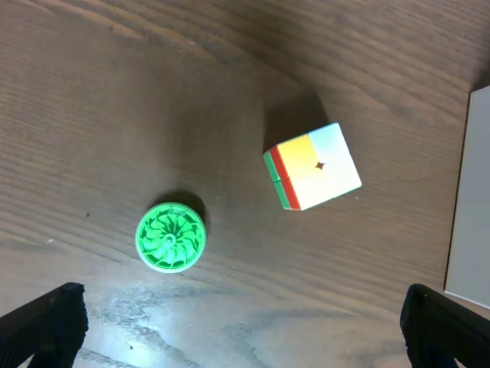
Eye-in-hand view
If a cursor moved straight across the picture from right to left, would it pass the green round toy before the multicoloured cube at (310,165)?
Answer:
No.
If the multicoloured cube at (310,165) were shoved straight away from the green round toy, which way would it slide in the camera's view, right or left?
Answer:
Right.
